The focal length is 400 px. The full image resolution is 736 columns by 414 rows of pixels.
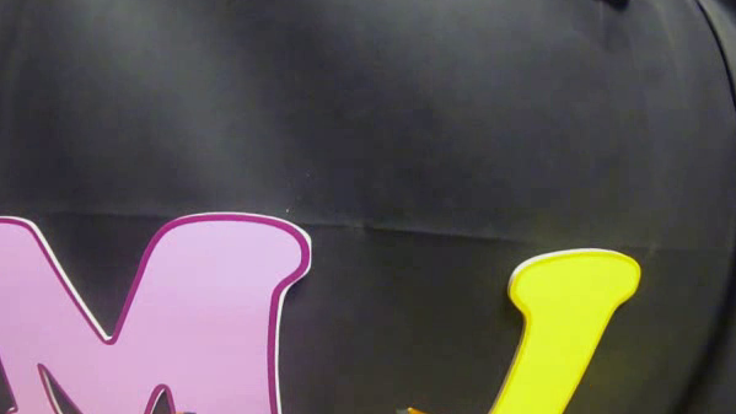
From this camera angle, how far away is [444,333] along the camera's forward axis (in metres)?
0.308

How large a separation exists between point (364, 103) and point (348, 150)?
0.042 metres

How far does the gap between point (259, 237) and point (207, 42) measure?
17.8 centimetres

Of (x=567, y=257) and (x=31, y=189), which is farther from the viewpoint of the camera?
(x=567, y=257)

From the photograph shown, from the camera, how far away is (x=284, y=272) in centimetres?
28.0

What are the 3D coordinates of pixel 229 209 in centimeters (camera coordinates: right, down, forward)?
(-9.9, 0.1, 27.2)

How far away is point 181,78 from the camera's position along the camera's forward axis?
260mm

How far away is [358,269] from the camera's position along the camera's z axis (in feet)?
0.954

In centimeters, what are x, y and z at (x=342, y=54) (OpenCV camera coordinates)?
(-1.5, -13.2, 28.1)

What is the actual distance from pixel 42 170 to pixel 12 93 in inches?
3.71

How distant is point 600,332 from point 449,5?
1.204 feet

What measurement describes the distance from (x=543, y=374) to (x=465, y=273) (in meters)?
0.157

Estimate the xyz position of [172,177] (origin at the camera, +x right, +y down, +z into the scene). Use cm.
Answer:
(-14.1, -2.7, 26.3)

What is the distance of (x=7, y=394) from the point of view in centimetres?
23.7

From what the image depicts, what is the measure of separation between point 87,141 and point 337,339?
26.8 centimetres

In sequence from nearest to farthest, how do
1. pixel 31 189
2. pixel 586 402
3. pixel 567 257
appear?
pixel 31 189
pixel 567 257
pixel 586 402

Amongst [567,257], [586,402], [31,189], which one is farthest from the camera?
[586,402]

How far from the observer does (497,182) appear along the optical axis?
0.997ft

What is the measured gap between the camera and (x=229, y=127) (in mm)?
269

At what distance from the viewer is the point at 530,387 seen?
12.95 inches

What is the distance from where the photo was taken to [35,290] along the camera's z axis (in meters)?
0.239

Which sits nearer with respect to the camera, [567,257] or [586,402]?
[567,257]
